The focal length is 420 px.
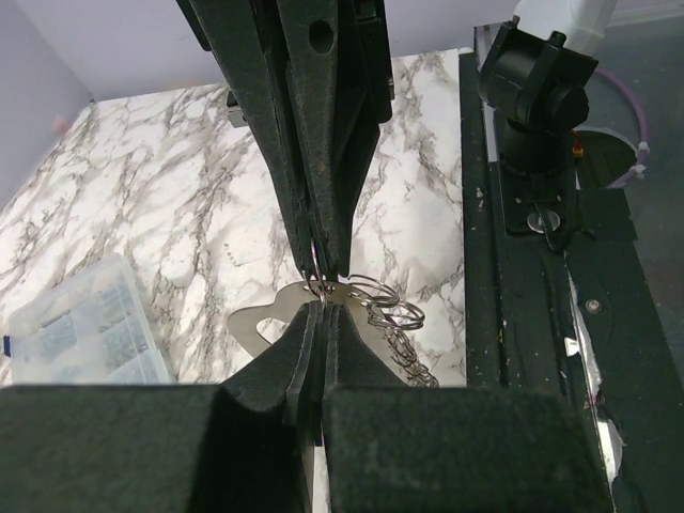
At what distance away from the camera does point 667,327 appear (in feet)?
1.089

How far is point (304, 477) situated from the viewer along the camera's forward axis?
2.80 inches

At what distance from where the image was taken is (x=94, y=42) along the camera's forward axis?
737 mm

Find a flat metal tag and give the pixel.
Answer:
(259, 326)

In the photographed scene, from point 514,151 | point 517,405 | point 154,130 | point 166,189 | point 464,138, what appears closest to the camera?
point 517,405

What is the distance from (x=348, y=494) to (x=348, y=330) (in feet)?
0.276

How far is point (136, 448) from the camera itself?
31 mm

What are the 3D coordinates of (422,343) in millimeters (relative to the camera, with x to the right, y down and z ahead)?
(69, 73, 374)

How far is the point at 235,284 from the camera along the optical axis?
0.461m

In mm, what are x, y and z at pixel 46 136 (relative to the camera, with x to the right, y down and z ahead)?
(-537, -225, 743)

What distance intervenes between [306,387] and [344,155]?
0.115 metres

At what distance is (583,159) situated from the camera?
1.504 ft

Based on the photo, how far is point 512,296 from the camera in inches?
15.01

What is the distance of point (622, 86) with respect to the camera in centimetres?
50.0

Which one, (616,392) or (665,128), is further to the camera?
(665,128)

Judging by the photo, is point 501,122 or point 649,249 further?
point 501,122

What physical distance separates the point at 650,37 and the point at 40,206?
2.950ft

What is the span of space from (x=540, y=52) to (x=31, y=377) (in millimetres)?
562
